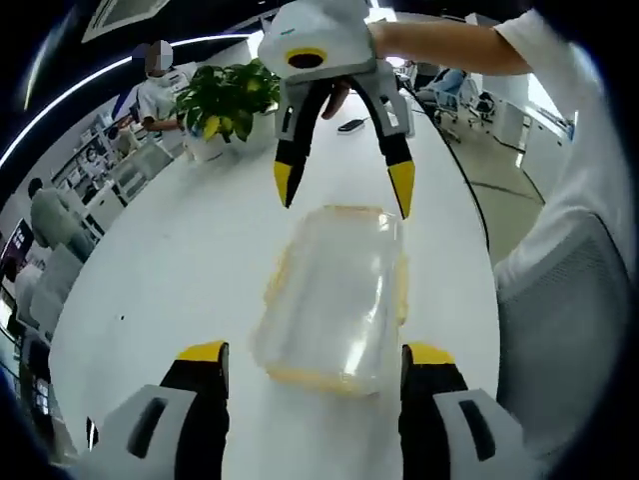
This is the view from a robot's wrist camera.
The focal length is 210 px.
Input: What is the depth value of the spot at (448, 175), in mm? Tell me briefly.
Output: 345 mm from the camera.
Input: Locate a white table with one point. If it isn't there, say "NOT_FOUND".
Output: (190, 260)
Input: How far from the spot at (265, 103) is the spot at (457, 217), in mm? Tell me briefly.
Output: Approximately 534 mm.
